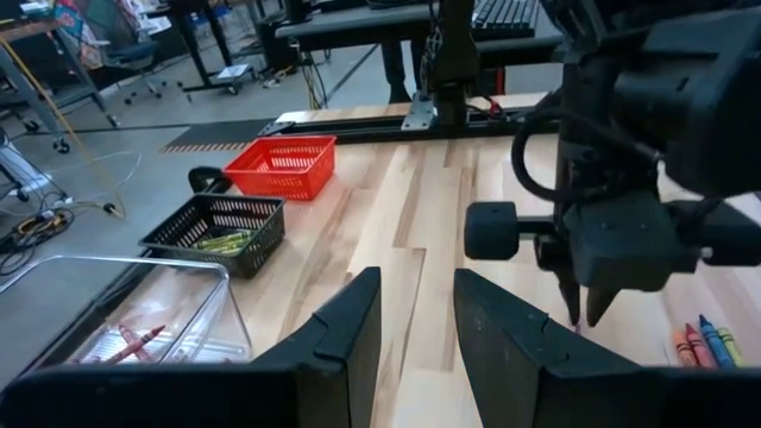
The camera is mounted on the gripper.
- the yellow crayon at pixel (725, 334) distance from viewpoint: 30.2 cm.
- the orange crayon at pixel (685, 354) distance from viewpoint: 29.6 cm.
- the orange crayon at pixel (685, 354) left/right from fingers: 22.3 cm right.
- the yellow crayon at pixel (725, 334) lateral position vs fingertips: 26.1 cm right.
- Own-frame vertical gripper shift toward the orange crayon at pixel (685, 354): Down.
